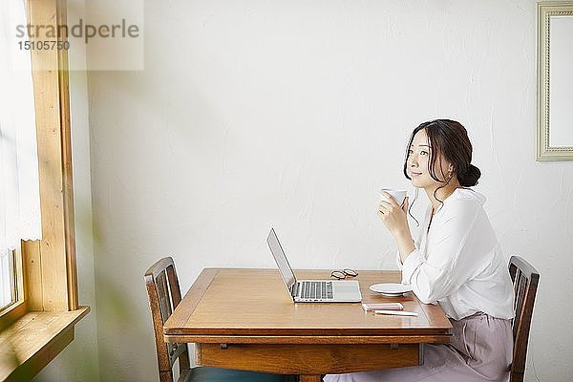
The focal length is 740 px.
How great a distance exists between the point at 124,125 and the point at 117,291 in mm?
2713

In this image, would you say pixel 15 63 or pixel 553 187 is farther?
pixel 553 187

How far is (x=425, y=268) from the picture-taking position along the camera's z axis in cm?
235

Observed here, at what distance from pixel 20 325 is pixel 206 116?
1.12 meters

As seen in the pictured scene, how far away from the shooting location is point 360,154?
3092mm

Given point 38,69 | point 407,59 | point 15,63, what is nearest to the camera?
point 15,63

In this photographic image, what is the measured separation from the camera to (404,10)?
3043mm

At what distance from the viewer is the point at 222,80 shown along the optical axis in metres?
3.08

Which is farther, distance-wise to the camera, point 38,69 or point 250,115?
point 250,115

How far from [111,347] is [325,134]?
4.33ft

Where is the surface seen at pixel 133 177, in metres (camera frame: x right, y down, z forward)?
(-0.65, -0.06, 3.14)

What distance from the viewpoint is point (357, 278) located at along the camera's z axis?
114 inches

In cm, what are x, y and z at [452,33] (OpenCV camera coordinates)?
(69, -65, 305)

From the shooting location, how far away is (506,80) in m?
3.06

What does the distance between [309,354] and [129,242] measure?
49.9 inches

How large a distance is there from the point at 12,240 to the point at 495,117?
196 centimetres

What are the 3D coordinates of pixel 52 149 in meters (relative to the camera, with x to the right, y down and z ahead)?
(-0.85, -0.15, 2.66)

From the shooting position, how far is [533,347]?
10.3 feet

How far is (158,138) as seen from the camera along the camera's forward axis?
3.12 meters

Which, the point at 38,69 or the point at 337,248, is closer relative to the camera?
the point at 38,69

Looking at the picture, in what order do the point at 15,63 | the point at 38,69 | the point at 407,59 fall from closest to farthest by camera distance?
the point at 15,63
the point at 38,69
the point at 407,59

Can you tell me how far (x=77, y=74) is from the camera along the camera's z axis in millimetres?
2336

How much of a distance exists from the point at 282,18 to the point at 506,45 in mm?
937
